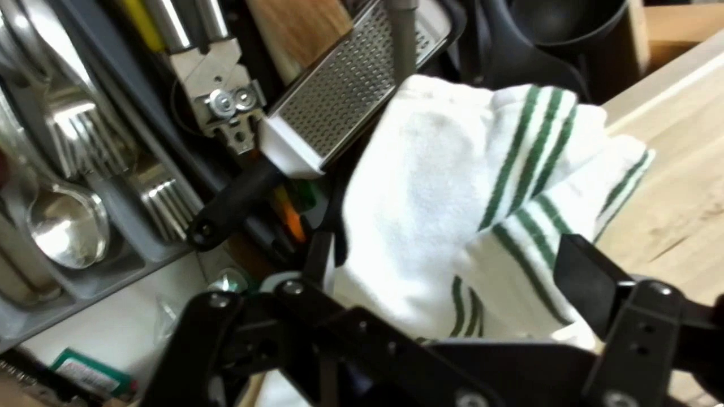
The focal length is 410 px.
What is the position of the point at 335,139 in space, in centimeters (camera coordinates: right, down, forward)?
(-2.3, -5.2, 33.0)

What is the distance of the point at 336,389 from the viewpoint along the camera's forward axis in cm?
10.0

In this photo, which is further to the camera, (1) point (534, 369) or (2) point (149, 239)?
(2) point (149, 239)

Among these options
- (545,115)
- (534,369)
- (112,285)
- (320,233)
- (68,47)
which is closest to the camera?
(534,369)

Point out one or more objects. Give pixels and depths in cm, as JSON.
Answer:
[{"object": "gray tray", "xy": [128, 206], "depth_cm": 34.5}, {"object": "metal can opener", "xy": [227, 102], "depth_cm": 30.5}]

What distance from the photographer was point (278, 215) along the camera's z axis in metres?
0.367

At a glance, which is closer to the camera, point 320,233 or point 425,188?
point 320,233

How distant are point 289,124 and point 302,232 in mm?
91

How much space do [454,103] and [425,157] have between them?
3.5 centimetres

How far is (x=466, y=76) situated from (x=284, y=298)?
0.907 ft

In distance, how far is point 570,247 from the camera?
14.8cm

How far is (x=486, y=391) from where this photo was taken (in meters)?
0.071

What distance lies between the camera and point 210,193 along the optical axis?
0.345 metres

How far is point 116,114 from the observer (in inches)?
12.19

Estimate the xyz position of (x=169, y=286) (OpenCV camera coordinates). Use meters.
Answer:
(-0.191, 0.080, 0.407)

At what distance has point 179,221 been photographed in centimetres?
35.5

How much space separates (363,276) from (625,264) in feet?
0.625

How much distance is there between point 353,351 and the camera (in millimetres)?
84
